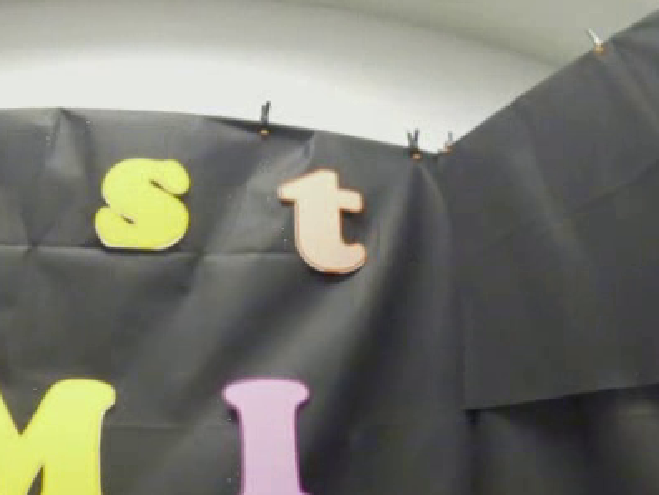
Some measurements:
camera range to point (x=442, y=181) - 135.6 cm
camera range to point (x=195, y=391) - 91.6 cm
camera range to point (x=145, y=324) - 95.8 cm
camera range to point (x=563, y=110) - 101.7 cm
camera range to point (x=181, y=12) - 190.8 cm
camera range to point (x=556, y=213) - 98.9 cm
